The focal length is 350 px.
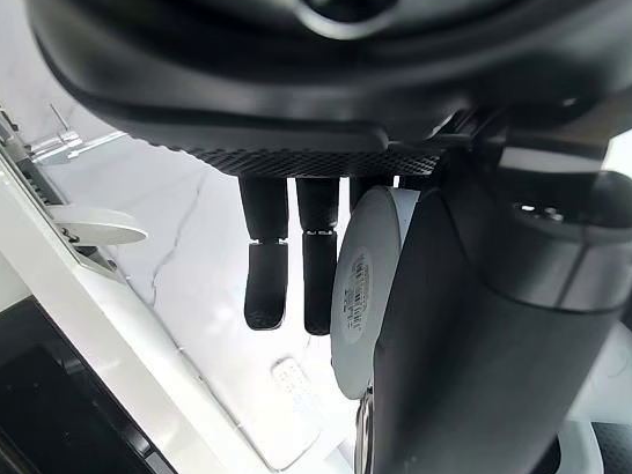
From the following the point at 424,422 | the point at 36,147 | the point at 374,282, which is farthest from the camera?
the point at 36,147

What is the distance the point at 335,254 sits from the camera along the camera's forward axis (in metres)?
0.16

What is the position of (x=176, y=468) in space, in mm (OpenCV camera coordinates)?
(-143, 240, 374)

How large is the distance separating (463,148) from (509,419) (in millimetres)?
49

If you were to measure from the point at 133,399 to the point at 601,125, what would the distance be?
1.426ft

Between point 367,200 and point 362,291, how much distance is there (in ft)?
0.10

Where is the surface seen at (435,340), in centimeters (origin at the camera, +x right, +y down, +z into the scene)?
(2.3, 2.0, 6.5)

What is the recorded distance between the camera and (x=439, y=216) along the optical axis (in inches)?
2.55

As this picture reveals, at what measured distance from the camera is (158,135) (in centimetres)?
6.9

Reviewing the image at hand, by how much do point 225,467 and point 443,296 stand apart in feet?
1.42

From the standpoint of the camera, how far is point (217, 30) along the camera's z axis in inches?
1.99

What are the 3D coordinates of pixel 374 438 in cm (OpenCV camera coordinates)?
(1.4, 4.9, 8.4)

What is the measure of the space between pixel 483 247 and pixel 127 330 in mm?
430

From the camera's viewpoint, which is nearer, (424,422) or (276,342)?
(424,422)

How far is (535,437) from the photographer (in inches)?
2.38

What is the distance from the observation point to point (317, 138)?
0.07 m

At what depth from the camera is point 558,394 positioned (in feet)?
0.19

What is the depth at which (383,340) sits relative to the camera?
8.3 cm

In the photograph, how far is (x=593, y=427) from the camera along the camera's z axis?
0.419 feet

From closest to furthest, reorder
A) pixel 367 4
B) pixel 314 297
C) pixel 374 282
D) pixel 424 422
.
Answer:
pixel 367 4, pixel 424 422, pixel 374 282, pixel 314 297

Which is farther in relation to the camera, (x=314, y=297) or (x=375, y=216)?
(x=314, y=297)

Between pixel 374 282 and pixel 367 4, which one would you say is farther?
pixel 374 282

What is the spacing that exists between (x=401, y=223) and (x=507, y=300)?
0.04m
